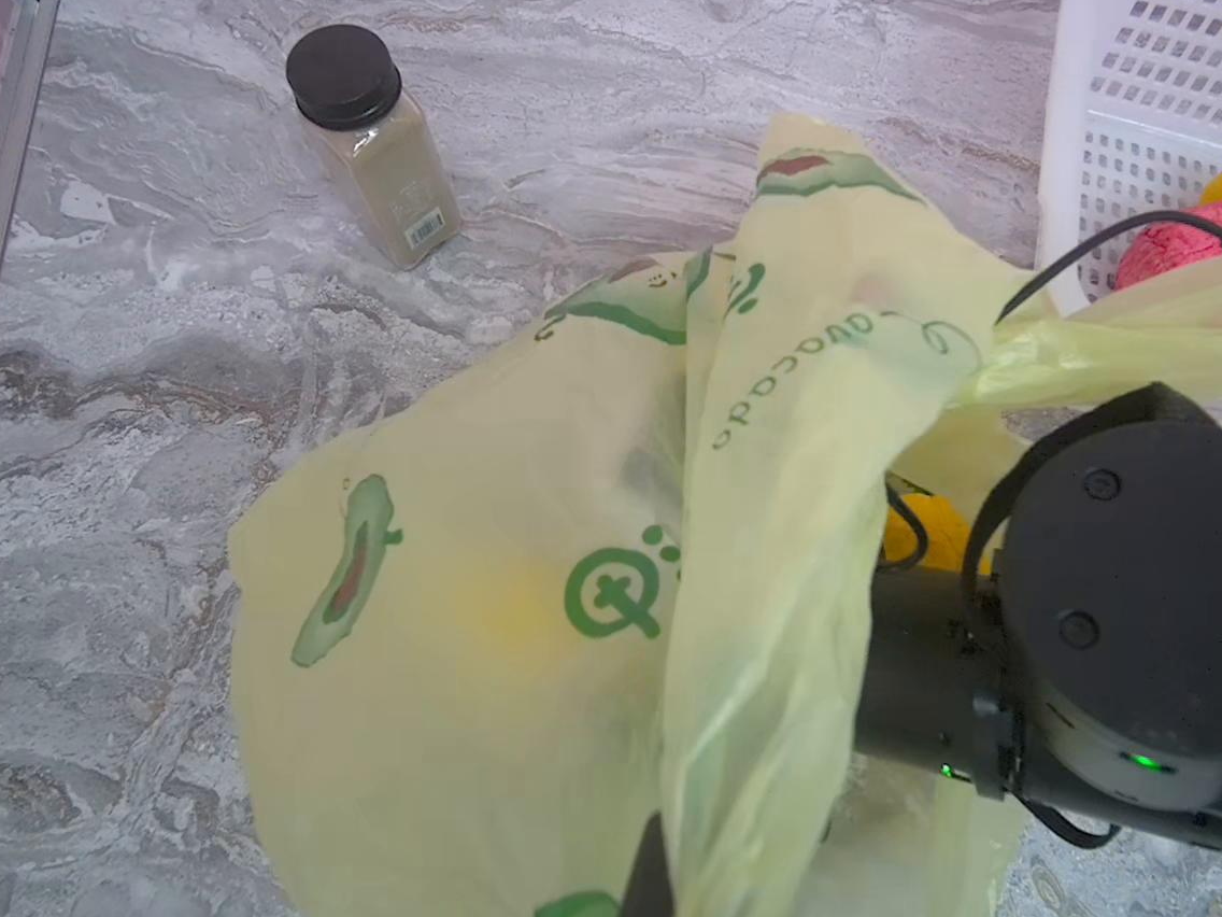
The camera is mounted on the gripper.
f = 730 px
Want the small bottle at [356, 106] closer to the image centre? Push it from which side, left or right?
left
To hold on to the small bottle at [356, 106] with a single half-width crop, which side should I cut away, left or right?
right
